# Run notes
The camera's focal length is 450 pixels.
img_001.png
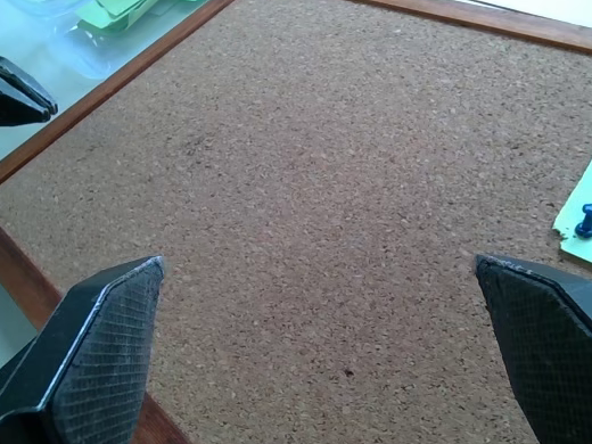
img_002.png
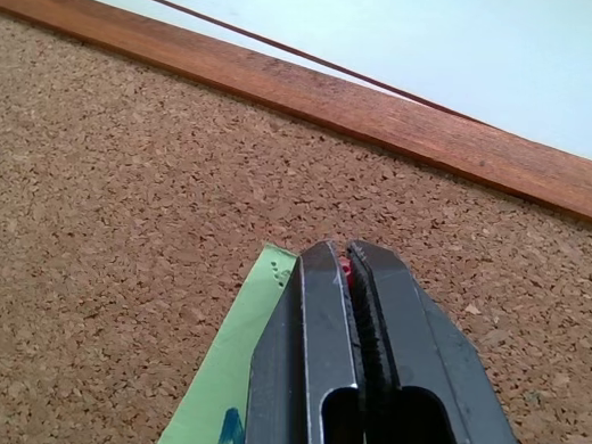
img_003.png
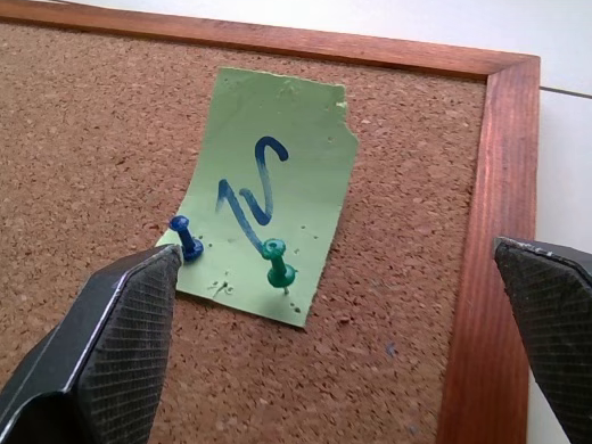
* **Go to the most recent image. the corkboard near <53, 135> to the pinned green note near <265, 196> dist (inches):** 4
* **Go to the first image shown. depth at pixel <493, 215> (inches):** 7
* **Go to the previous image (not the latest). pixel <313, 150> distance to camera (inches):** 5
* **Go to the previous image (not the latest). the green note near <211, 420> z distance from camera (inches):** 4
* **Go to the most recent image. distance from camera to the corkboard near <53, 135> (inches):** 7
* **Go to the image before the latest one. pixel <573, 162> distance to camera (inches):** 5
